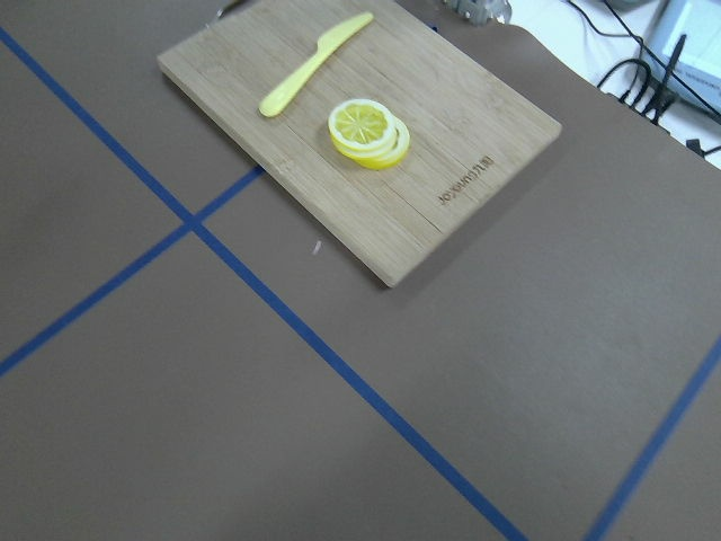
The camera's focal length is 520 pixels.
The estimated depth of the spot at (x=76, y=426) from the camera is 37.9 cm.
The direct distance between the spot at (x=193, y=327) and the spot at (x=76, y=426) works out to 10.7 cm.
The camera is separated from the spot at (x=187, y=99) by 51.2 cm.
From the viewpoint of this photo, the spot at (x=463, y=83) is 51.7 cm away.
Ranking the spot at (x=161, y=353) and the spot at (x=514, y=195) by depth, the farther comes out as the spot at (x=514, y=195).
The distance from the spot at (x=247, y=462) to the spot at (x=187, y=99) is 34.7 cm.
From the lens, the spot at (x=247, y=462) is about 37.5 cm away.
